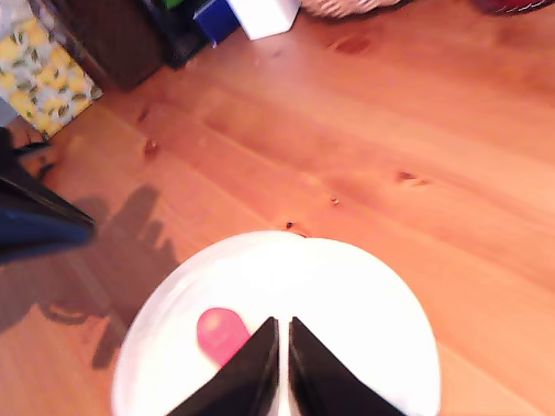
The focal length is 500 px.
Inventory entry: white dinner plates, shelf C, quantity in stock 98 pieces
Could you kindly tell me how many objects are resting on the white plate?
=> There is one object resting on the white plate.
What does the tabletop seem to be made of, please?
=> The tabletop seems to be made of wood.
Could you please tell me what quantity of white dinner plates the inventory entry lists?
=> The entry lists 98 pieces in stock.
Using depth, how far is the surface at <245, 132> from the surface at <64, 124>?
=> 321 millimetres.
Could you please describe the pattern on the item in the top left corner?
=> Yellow shapes on a pale background
